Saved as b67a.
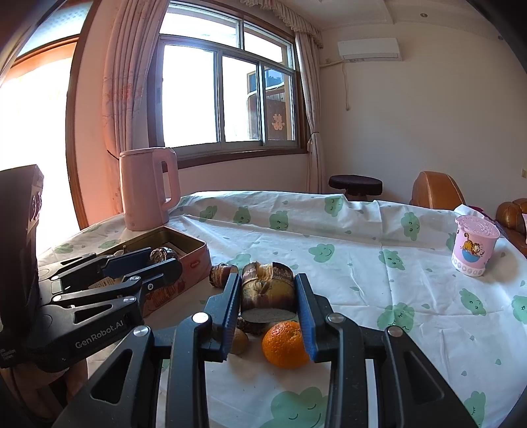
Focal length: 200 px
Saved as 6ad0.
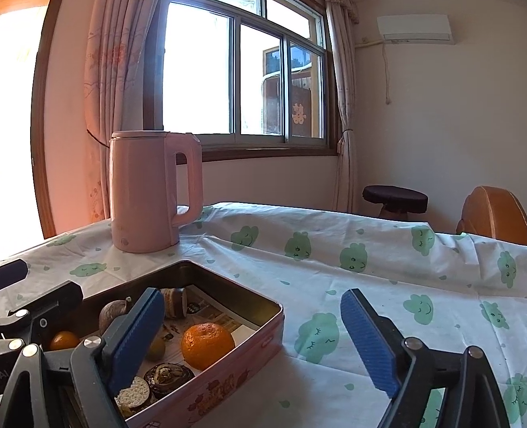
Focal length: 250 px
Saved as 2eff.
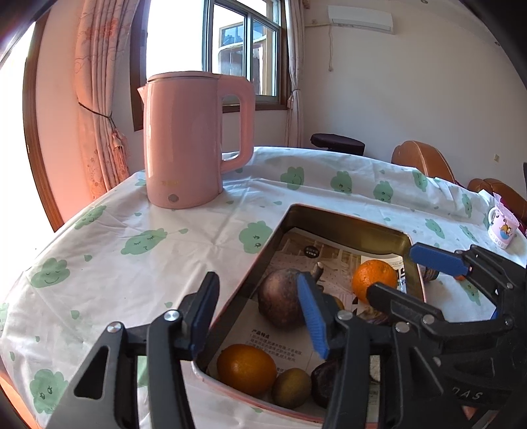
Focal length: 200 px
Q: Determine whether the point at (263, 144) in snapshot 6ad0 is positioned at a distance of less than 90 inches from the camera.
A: Yes
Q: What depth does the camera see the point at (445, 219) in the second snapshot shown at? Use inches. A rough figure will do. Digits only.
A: 75
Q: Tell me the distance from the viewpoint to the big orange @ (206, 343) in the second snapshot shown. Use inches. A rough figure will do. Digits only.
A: 7
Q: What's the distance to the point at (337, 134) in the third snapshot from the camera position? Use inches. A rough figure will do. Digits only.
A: 85
